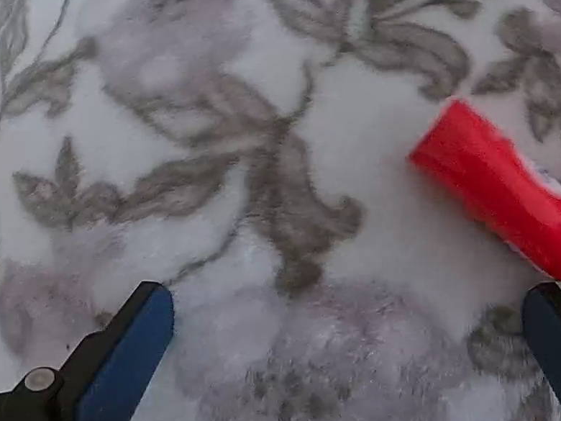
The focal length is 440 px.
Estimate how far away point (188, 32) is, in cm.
13.3
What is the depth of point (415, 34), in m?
0.132
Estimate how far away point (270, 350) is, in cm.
10.8
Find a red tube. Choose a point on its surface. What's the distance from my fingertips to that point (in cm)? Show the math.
Where the fingertips would meet: pixel (344, 278), depth ≈ 13.1 cm
Red tube: pixel (513, 195), depth ≈ 9.8 cm
Forward = object depth − fingertip depth = 9.8 − 13.1 = -3.3 cm
Right of the fingertips ≈ 3.9 cm
Down from the fingertips ≈ -2.7 cm
Straight-line distance = √(forward² + right² + down²) = √((-3.3)² + 3.9² + (-2.7)²) = 5.8 cm
